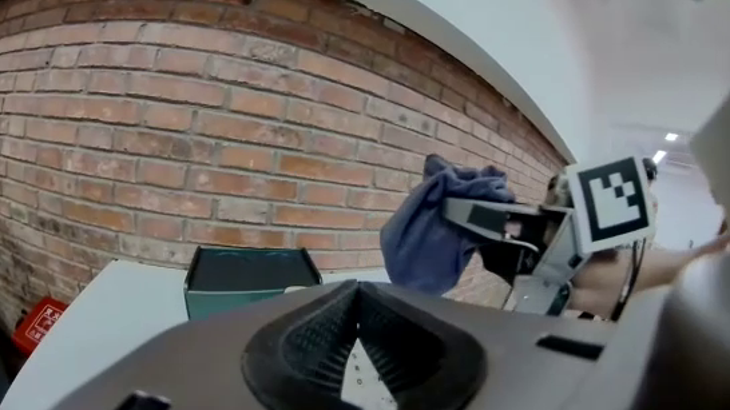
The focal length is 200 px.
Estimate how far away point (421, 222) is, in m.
0.210
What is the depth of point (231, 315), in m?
0.062
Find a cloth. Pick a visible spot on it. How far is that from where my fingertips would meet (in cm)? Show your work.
Where the fingertips would meet: pixel (372, 274), depth ≈ 11.0 cm
Cloth: pixel (428, 251), depth ≈ 20.8 cm
Forward = object depth − fingertip depth = 20.8 − 11.0 = 9.8 cm
Right of the fingertips ≈ 6.9 cm
Down from the fingertips ≈ 2.4 cm
Straight-line distance = √(forward² + right² + down²) = √(9.8² + 6.9² + 2.4²) = 12.2 cm
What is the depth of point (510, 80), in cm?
54.0
